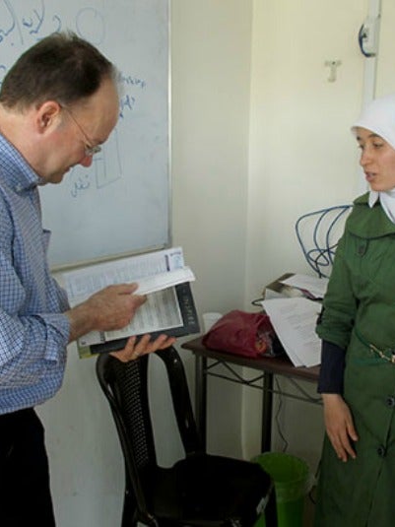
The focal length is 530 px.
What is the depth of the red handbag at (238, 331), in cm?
187.3
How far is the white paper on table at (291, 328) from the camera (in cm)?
184.8
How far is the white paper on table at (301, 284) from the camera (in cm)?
212.9
